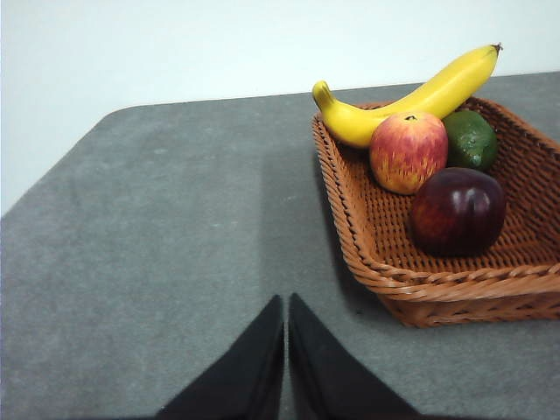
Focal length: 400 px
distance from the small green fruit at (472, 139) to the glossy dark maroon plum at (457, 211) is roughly 13cm
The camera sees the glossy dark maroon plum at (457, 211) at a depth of 26cm.
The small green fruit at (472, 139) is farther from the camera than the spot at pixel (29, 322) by 8cm.
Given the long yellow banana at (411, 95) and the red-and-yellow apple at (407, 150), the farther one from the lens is the long yellow banana.
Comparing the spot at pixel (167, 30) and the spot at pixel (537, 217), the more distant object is the spot at pixel (167, 30).
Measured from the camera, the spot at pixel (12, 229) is 38cm away.
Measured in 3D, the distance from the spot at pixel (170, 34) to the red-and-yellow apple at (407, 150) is 48cm.
